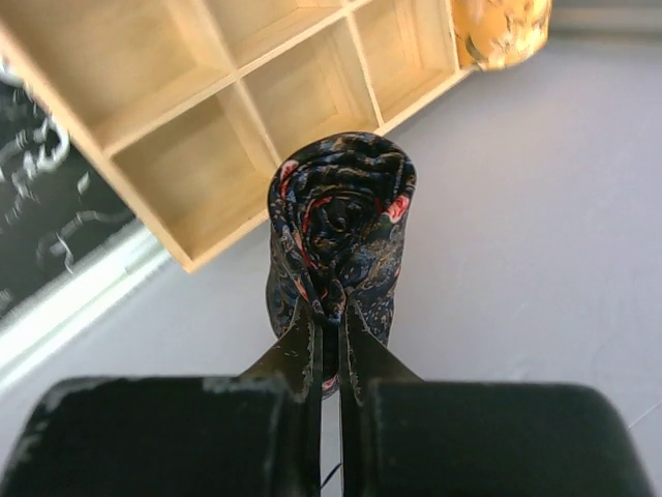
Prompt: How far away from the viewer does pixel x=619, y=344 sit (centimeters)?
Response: 15.0 centimeters

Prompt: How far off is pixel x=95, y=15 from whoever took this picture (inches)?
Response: 7.7 inches

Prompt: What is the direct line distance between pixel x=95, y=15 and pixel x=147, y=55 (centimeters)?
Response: 2.7 centimeters

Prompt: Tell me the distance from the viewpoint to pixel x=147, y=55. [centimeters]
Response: 21.6 centimeters

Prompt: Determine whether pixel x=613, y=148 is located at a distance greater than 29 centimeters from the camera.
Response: no

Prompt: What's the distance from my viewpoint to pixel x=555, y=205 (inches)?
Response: 8.0 inches

